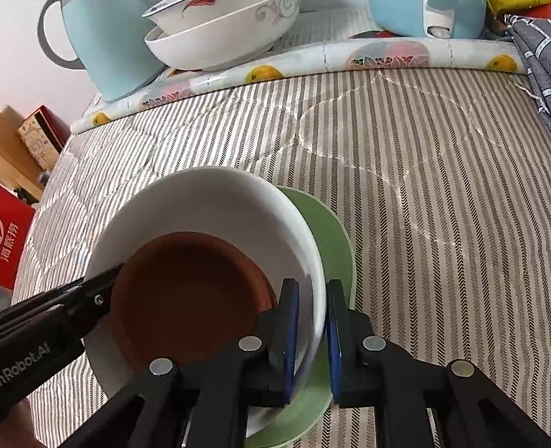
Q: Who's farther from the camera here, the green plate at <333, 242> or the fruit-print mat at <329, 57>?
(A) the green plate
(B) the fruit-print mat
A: (B)
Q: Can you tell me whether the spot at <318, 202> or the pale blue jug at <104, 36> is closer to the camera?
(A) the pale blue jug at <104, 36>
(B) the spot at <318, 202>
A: (B)
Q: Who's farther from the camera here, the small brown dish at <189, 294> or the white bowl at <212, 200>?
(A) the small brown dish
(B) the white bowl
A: (B)
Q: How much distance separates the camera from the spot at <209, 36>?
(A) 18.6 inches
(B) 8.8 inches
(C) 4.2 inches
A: (B)
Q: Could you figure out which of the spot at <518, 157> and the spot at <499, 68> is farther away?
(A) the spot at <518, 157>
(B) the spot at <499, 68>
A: (B)
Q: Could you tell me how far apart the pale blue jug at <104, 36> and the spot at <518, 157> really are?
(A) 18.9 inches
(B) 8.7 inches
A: (A)
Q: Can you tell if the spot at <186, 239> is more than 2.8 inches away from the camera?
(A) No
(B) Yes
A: (B)
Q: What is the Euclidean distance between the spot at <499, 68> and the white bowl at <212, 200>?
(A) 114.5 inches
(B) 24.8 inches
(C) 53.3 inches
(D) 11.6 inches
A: (D)
